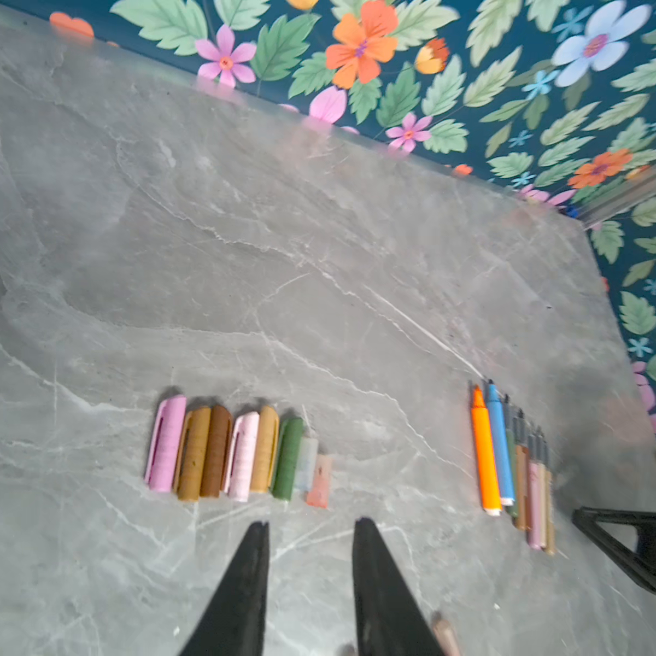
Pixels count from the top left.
The z-distance from the camera to the pale pinkish pen cap at 162,456 is 9.4 in.
Aligning the TCP with the orange pen at 479,413 requires a shift to the right.
Measured along the approach axis, the fingertips are short of the orange pen at 479,413 by 9.9 in.
